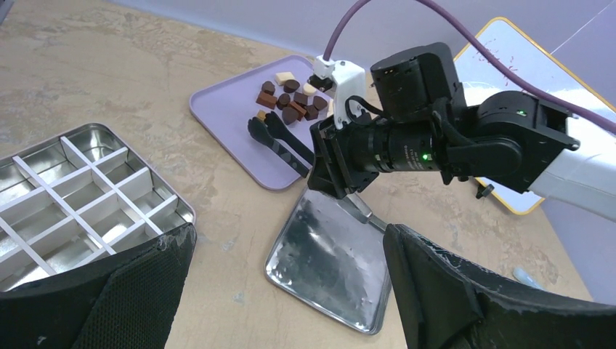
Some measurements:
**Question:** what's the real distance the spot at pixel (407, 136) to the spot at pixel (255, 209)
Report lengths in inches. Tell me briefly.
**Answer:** Straight line: 9.9 inches.

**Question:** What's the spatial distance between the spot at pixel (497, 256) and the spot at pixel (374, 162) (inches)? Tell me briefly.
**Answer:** Roughly 17.6 inches.

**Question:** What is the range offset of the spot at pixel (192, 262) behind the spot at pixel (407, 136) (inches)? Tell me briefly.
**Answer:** The gap is 3.2 inches.

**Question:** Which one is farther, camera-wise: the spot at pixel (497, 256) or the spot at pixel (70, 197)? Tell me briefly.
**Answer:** The spot at pixel (497, 256).

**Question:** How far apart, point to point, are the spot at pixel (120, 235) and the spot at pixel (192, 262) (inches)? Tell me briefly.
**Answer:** Close to 3.7 inches.

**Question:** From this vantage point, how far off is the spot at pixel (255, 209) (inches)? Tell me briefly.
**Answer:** Roughly 18.2 inches from the viewpoint.

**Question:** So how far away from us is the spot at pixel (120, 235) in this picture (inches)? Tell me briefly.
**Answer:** About 12.8 inches from the camera.

